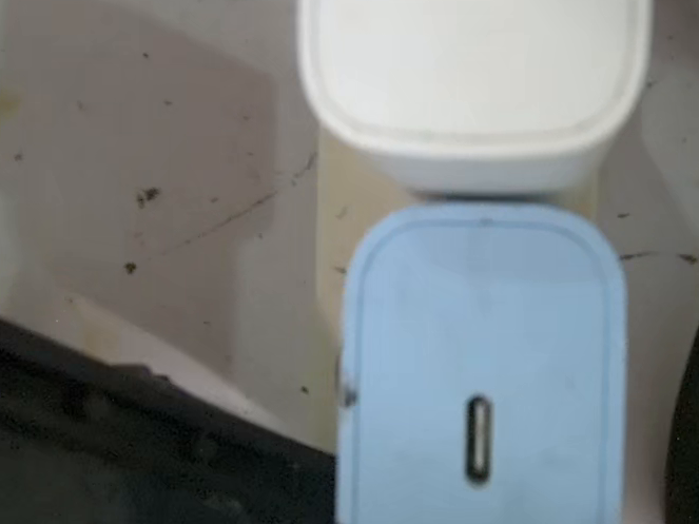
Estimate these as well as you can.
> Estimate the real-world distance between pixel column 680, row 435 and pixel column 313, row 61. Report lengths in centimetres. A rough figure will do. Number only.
11
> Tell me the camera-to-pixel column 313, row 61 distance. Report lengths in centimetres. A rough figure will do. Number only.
6
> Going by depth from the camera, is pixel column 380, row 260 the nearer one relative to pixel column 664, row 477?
Yep
